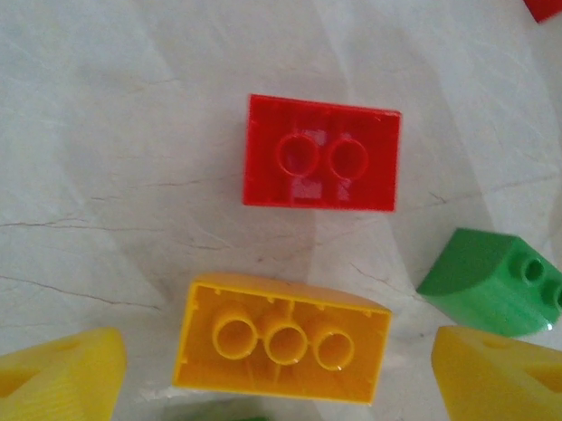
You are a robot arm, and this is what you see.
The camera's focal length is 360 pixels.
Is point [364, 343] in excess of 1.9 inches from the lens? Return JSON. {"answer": true}
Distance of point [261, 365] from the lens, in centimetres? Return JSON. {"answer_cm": 11.1}
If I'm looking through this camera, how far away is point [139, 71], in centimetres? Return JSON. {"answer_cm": 11.5}
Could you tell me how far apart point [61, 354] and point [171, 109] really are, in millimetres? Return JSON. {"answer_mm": 79}
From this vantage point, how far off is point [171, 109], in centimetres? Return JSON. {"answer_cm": 11.8}
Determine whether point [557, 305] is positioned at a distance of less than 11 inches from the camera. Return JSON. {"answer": true}
